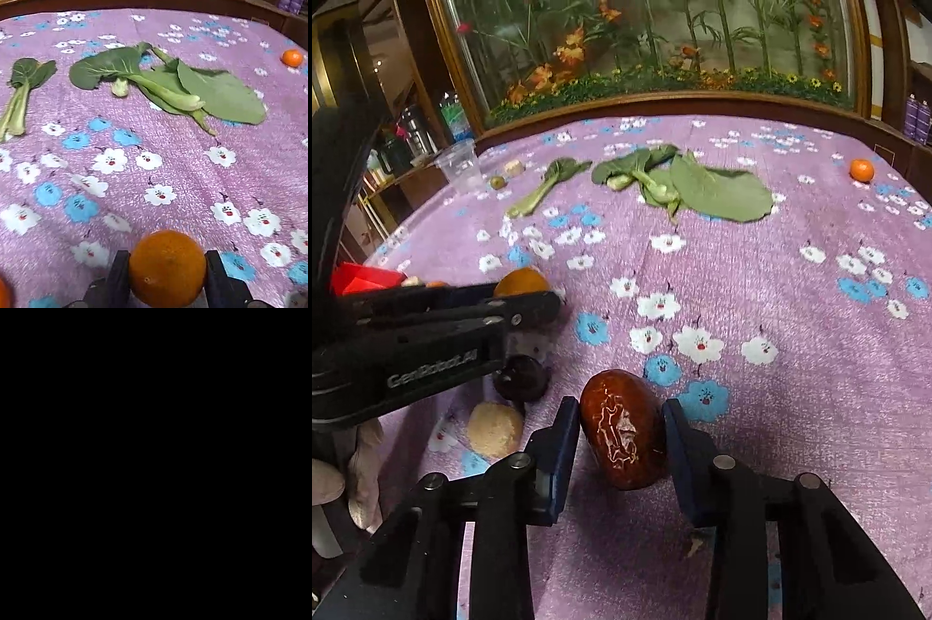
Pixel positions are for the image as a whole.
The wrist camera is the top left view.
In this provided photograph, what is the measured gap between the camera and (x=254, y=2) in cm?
116.9

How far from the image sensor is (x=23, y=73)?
260 mm

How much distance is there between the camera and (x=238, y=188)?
18.3cm

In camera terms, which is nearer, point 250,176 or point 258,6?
point 250,176

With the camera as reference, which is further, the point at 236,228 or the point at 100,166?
the point at 100,166

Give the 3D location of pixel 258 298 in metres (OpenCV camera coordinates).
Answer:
(0.060, 0.080, 0.122)

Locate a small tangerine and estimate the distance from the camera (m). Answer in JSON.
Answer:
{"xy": [291, 57], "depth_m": 0.386}

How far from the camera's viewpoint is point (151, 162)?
19.0 centimetres

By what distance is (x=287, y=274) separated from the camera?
0.445ft

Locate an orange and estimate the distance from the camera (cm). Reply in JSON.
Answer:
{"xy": [167, 269], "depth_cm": 9.5}

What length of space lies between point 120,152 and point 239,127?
117 millimetres

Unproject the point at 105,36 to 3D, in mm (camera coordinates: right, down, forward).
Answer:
(-78, -189, 384)

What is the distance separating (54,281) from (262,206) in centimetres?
14.6

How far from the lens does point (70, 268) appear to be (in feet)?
0.42

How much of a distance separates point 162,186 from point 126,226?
4.0cm

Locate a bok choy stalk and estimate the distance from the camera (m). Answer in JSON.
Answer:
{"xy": [20, 98], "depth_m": 0.233}

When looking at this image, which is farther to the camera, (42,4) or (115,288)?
(42,4)

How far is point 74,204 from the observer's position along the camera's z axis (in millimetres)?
159

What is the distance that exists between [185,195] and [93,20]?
413 millimetres

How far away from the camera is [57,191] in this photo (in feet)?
0.54
